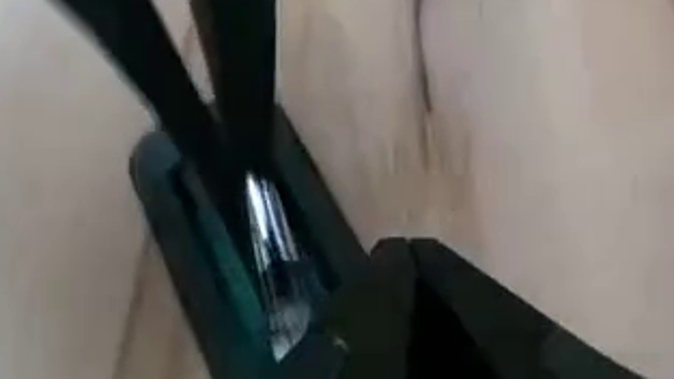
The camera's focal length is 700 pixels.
What distance is the surface at 326,166 from the camera at? Answer: 7.1 inches
Of the surface at 548,291 and the surface at 119,85, which lies nearer to the camera? Answer: the surface at 548,291
distance camera the surface at 48,298 Answer: 6.7 inches
Estimate how far the surface at 326,175 lies from the surface at 395,341 in the physical scene. Answer: 4.4 inches
Please tell me the depth of the surface at 326,175 as seen from the camera. Answer: 7.1 inches
